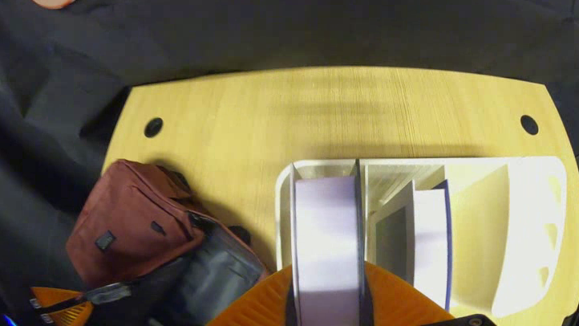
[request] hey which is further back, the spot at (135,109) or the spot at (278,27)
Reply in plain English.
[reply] It would be the spot at (135,109).
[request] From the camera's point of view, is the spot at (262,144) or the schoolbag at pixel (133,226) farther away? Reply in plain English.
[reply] The spot at (262,144) is deeper.
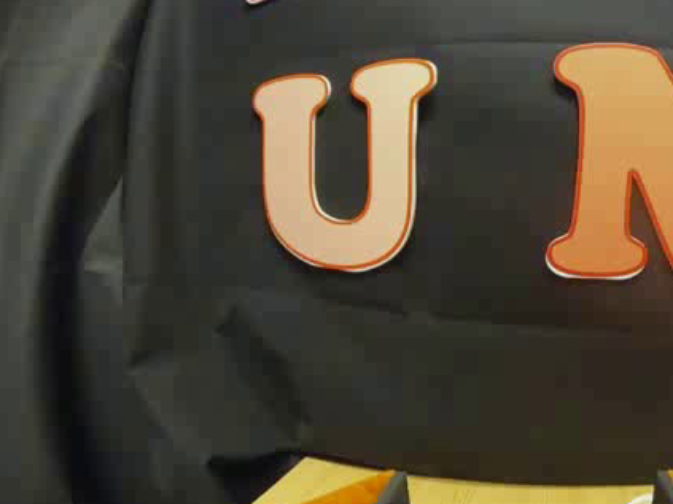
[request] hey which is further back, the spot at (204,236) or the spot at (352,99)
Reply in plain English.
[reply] It would be the spot at (204,236).
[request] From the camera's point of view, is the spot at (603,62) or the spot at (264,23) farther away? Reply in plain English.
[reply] The spot at (264,23) is deeper.
